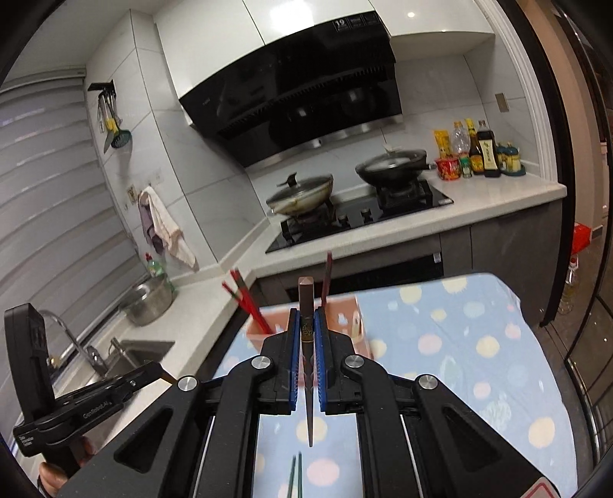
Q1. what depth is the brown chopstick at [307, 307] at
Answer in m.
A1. 0.123 meters

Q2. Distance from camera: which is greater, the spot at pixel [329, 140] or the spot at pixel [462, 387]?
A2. the spot at pixel [329, 140]

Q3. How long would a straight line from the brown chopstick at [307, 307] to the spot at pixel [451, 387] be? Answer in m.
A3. 0.325 meters

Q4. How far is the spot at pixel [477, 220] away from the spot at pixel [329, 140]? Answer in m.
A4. 0.795 meters

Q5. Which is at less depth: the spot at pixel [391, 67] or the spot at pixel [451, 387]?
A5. the spot at pixel [451, 387]

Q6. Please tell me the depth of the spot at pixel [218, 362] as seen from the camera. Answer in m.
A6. 0.579 meters

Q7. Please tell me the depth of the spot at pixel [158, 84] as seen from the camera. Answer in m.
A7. 0.664 meters

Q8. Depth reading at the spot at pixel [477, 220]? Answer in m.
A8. 0.622 meters

